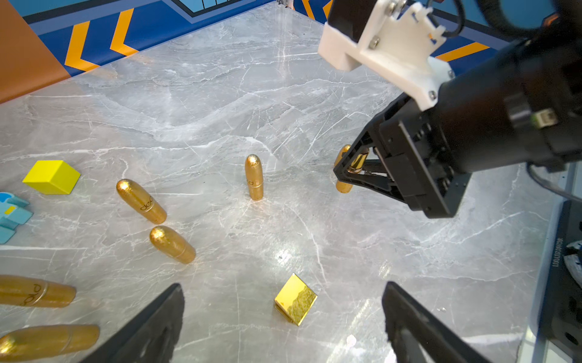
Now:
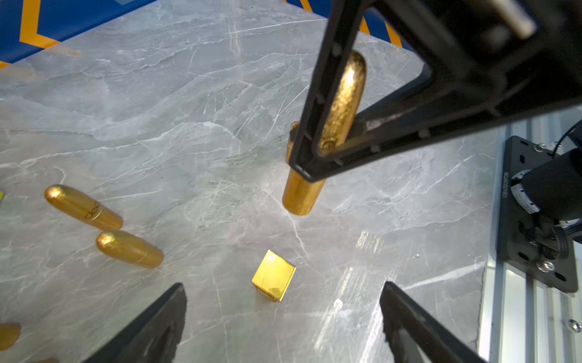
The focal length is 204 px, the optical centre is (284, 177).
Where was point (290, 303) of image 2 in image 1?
[304, 327]
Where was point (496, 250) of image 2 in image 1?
[538, 324]
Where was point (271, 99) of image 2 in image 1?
[311, 123]
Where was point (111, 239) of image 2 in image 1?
[162, 234]
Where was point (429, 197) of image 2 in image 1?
[464, 248]
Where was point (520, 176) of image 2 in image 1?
[577, 246]
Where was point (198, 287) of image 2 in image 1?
[221, 291]
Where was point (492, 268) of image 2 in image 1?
[531, 343]
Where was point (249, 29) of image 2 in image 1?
[298, 54]
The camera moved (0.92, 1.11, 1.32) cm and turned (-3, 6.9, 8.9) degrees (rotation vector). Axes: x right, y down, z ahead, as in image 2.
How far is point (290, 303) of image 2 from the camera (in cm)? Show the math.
In image 1: (304, 327)
Lens distortion: small, but non-square pixels can throw off triangulation
Depth by eye ≈ 19.3 cm
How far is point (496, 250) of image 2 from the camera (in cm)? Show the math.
In image 1: (538, 324)
Lens distortion: small, but non-square pixels can throw off triangulation
Depth by eye ≈ 23.0 cm
